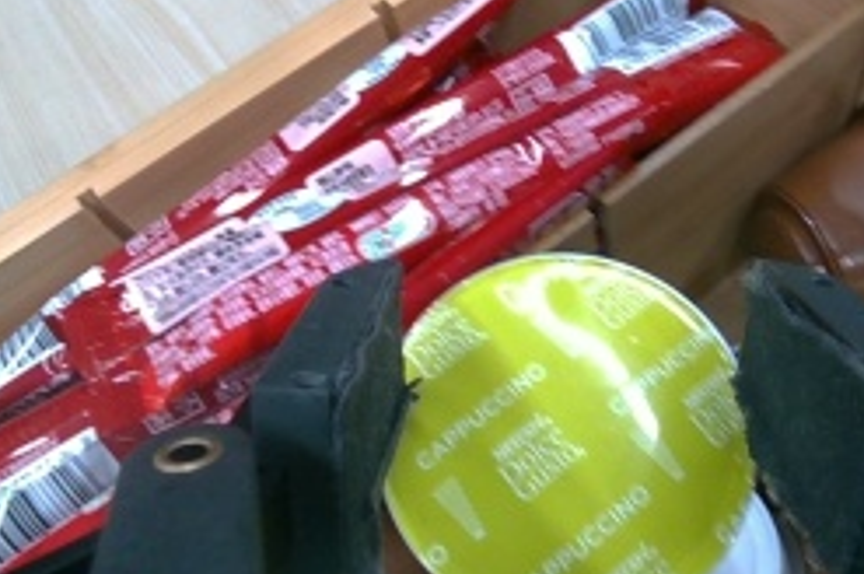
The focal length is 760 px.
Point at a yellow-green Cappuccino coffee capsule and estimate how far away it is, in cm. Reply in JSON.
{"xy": [571, 470], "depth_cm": 8.4}
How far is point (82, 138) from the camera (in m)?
0.27
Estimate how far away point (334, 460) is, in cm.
6.8
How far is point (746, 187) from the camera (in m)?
0.15
